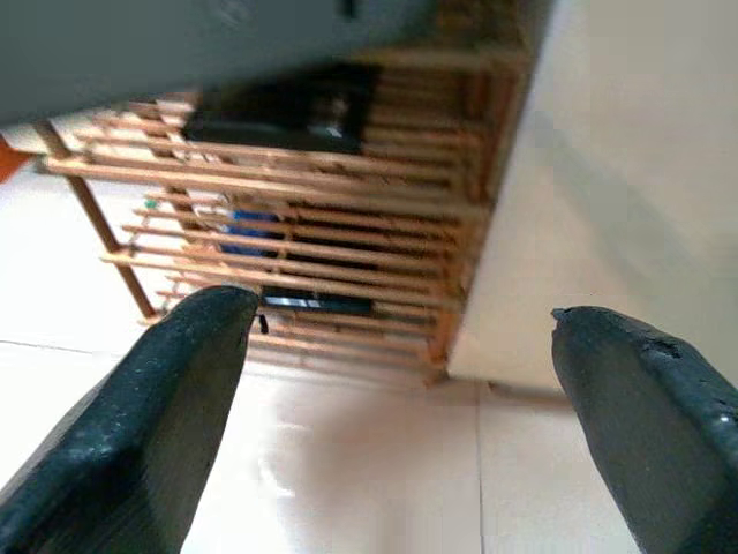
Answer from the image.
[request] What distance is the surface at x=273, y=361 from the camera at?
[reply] 33.4 inches
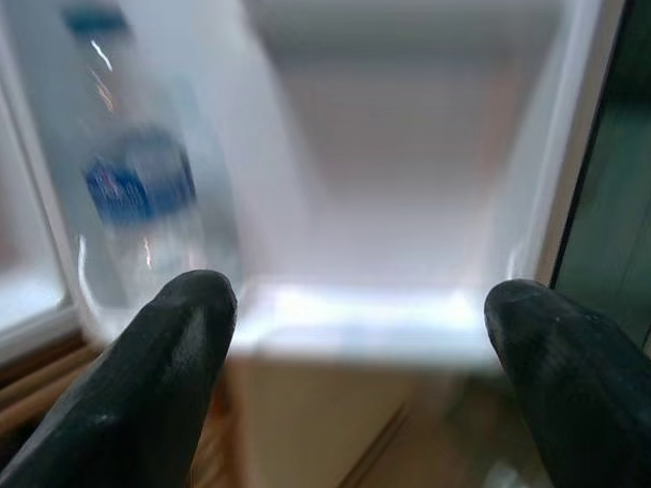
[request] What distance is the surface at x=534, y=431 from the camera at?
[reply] 3.2 inches
